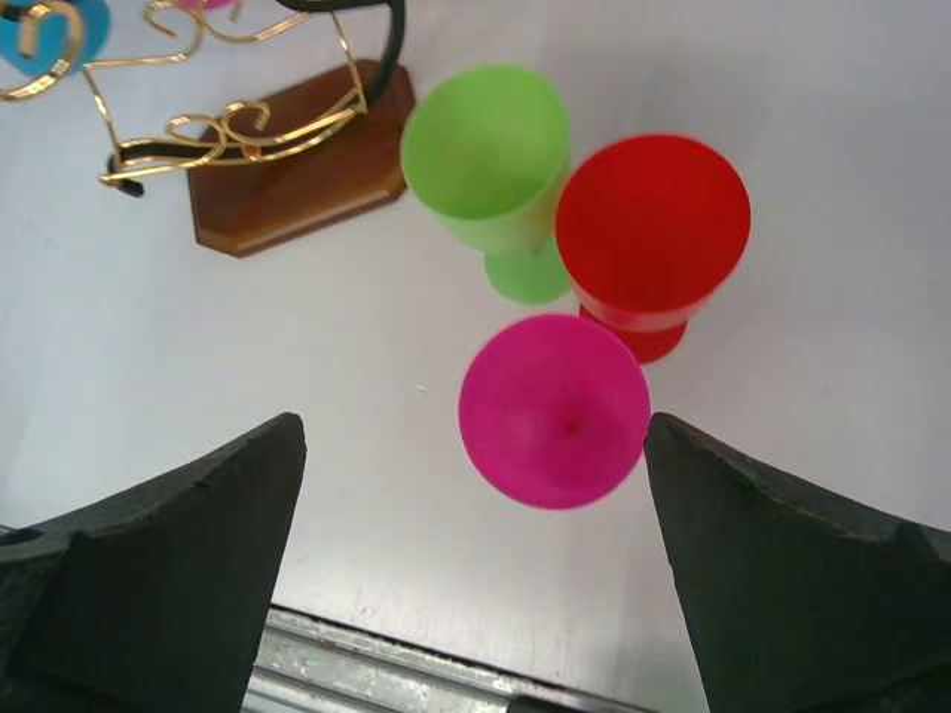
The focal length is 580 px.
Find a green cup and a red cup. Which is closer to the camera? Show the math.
Green cup: at (486, 141), depth ≈ 32.4 cm
Red cup: at (651, 222), depth ≈ 28.1 cm
Comparison: 28.1 < 32.4
Closer: red cup
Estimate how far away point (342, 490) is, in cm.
43.8
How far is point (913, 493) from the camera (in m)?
0.354
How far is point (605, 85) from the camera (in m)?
0.452
